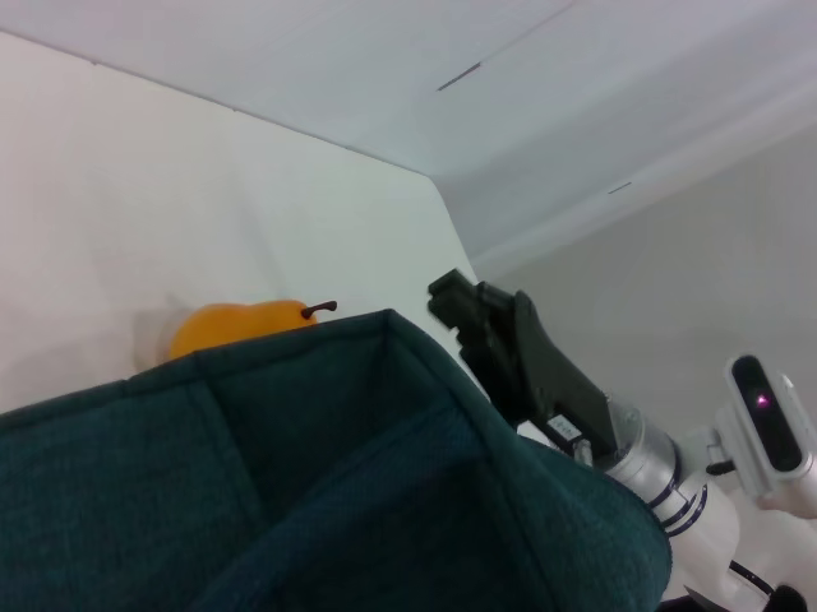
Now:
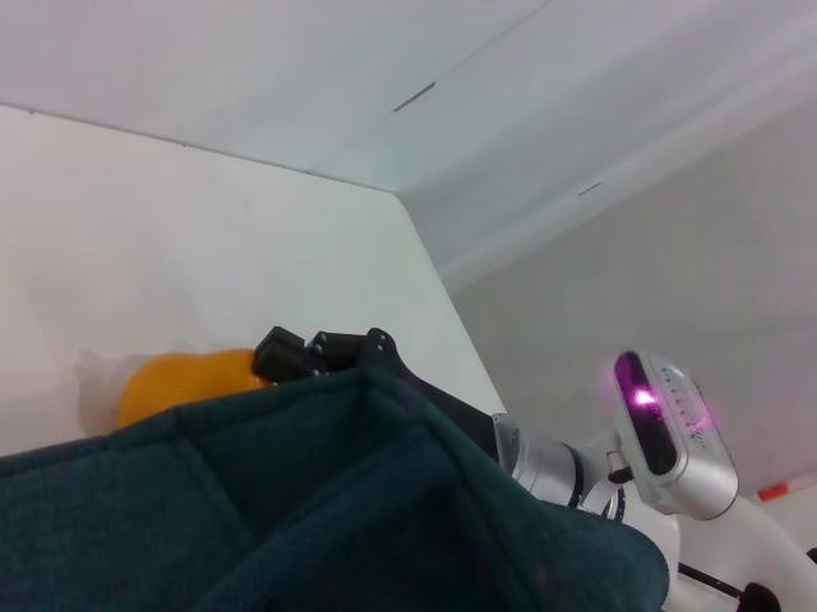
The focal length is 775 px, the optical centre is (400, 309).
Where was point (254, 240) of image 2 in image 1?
[298, 209]
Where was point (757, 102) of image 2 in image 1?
[793, 107]
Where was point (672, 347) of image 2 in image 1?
[693, 351]
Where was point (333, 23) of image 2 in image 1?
out of view
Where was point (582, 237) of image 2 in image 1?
[608, 237]
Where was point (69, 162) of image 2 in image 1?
[128, 116]
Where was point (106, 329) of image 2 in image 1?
[159, 279]
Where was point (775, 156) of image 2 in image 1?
[807, 163]
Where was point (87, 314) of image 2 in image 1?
[142, 263]
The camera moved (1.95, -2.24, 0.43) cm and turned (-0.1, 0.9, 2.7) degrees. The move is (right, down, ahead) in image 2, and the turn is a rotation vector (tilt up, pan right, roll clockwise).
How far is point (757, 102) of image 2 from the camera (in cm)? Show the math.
Match in image 1: (793, 107)
Lens distortion: small
Corrected for the turn = (793, 107) rotated by (0.1, -0.9, -2.7) degrees = (768, 89)
Shift in y = 89 - 102 = -13 px
Pixels from centre = 89 - 309 = -220 px
Depth = (focal length * move down - pixels from centre * move ahead) / shift = (775 * (-2.24) - (-220) * 0.43) / (-13) = (-1736 - (-94.6)) / (-13) = -1641.4 / (-13) = 126.3 cm
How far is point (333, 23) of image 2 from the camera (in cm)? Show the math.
Match in image 1: out of view, so can't triangulate
Depth by eye ≈ 50.2 cm
